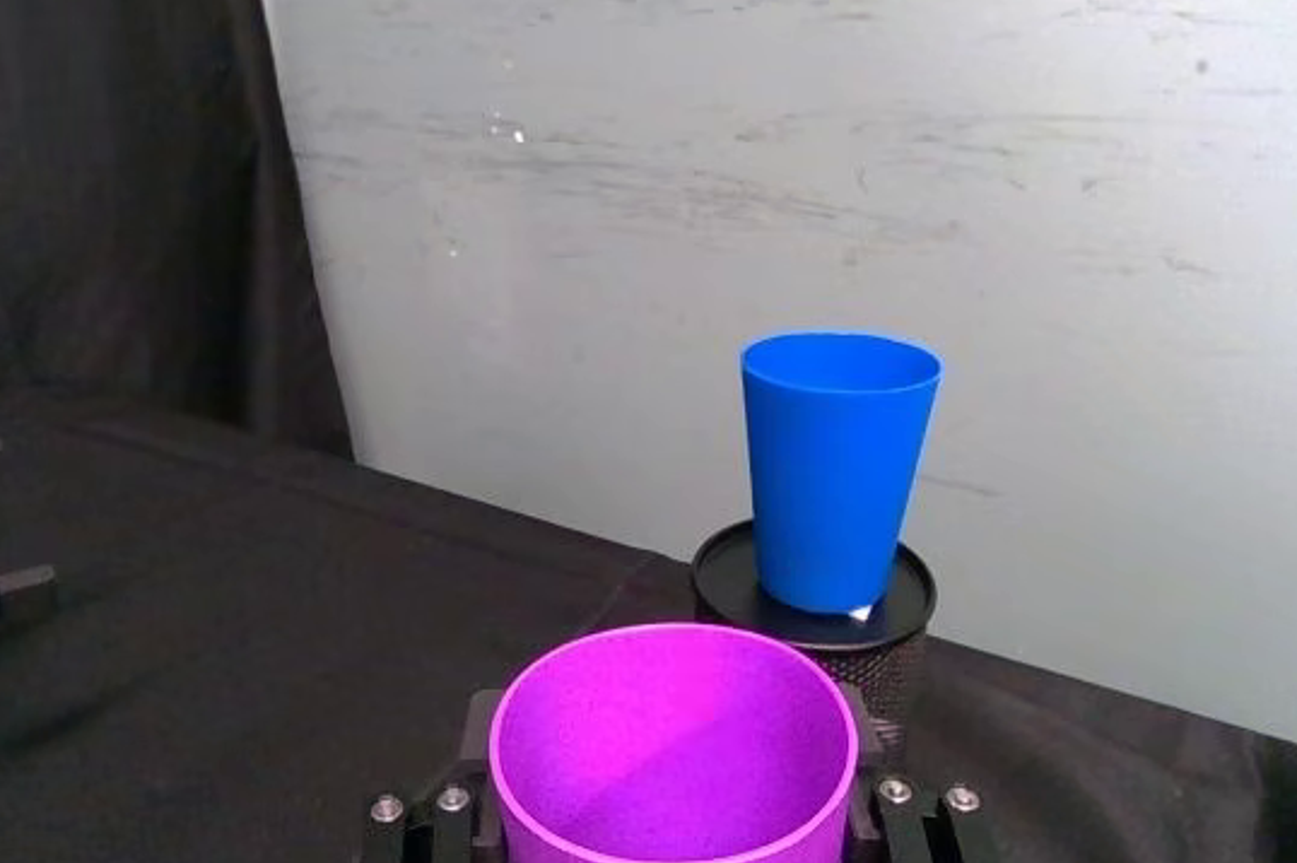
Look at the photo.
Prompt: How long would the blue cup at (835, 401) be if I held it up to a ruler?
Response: 0.097m.

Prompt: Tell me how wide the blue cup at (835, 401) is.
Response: That'd be about 0.051m.

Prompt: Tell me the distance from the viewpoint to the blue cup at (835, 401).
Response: I'd estimate 0.279m.

